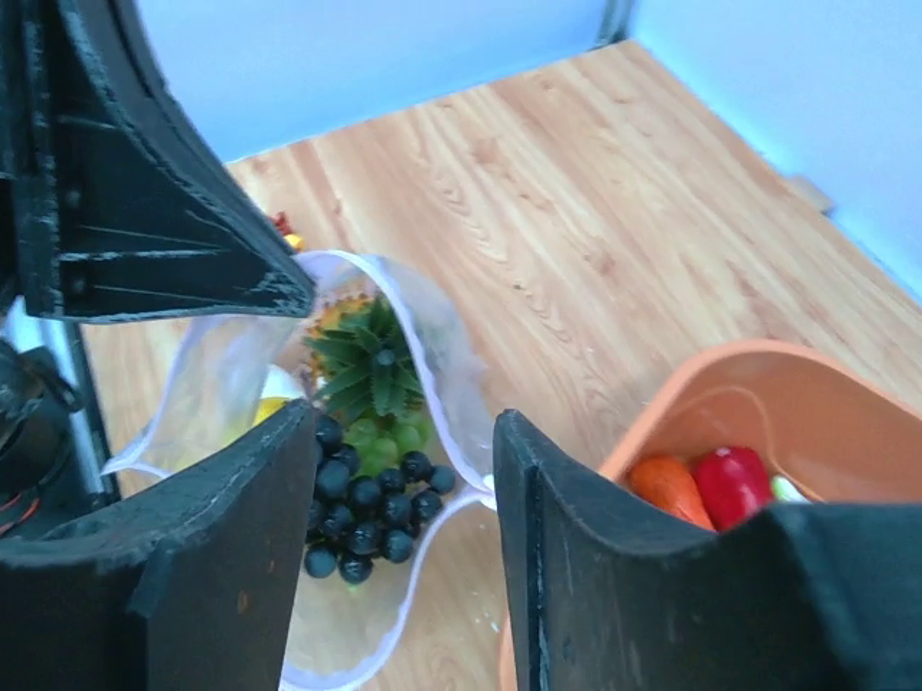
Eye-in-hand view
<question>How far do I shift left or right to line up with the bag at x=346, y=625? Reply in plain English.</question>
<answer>The TCP must translate sideways to align with the bag at x=346, y=625, by 5.0 centimeters left.</answer>
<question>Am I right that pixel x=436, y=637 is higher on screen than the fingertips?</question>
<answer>No.</answer>
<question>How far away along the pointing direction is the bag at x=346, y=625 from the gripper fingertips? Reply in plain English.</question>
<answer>Only counting the approach direction, the bag at x=346, y=625 is forward of the fingertip plane by 3.9 centimeters.</answer>
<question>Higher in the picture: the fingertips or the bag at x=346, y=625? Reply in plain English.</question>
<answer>The fingertips are higher in the picture.</answer>
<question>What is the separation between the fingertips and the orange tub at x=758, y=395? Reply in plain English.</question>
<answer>The orange tub at x=758, y=395 sits 31.1 centimeters from the gripper's fingertips.</answer>
